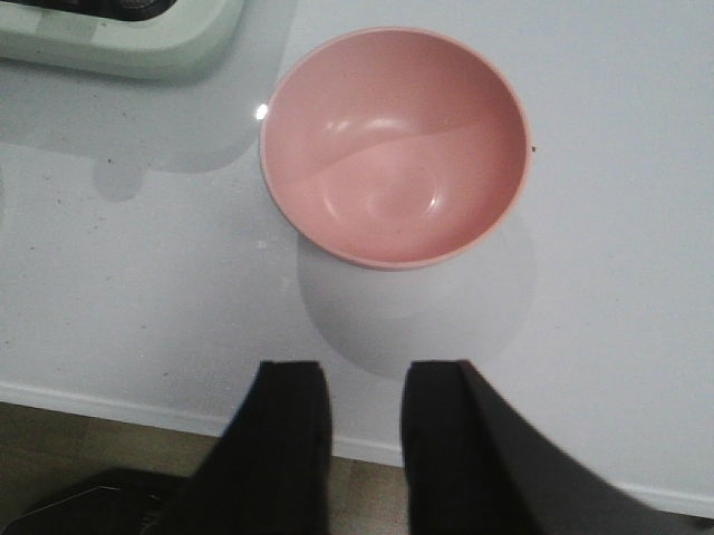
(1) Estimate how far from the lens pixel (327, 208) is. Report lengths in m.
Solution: 0.316
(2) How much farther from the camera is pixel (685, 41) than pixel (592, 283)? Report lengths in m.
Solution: 0.053
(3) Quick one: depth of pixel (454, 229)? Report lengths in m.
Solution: 0.290
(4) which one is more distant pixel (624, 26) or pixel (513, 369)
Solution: pixel (624, 26)
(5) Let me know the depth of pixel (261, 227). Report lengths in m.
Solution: 0.322
